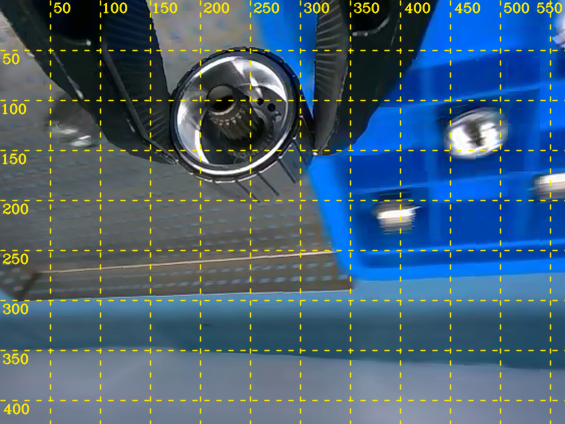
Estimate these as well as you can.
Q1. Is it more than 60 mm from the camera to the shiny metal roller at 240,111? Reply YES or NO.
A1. YES.

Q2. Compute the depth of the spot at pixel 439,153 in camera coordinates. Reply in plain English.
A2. It's roughly 250 mm from the lens.

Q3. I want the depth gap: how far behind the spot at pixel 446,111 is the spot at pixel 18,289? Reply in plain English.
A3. It's 256 mm farther away.

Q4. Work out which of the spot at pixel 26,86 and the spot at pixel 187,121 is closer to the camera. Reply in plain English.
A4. That's the spot at pixel 187,121.

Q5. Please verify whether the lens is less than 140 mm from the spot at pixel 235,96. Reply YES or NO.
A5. YES.

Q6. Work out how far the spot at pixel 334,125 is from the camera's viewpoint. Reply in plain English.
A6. 84 mm.

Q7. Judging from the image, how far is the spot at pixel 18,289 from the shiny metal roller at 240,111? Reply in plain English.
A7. About 525 mm, straight-line.

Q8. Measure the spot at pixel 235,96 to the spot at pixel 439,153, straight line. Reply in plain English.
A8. 192 mm

